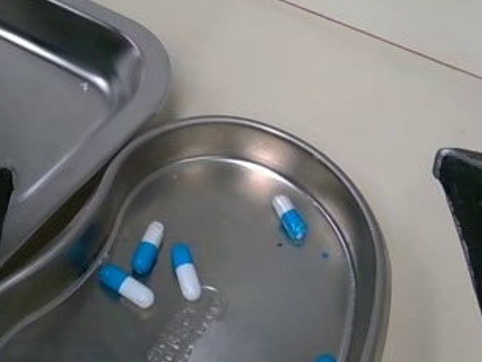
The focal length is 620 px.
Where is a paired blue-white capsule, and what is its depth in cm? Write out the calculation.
Pixel: (292, 224)
Edge pixels: (279, 196), (302, 241)
Size in pixels = sqrt((302 - 279)^2 + (241 - 196)^2) = 51 px
Actual size: about 2.0 cm
Depth = focal length * actual size / size in pixels = 620 * 2.0 / 51 = 24.3 cm
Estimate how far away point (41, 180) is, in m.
0.26
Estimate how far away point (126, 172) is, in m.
0.24
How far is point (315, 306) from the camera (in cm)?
22.0
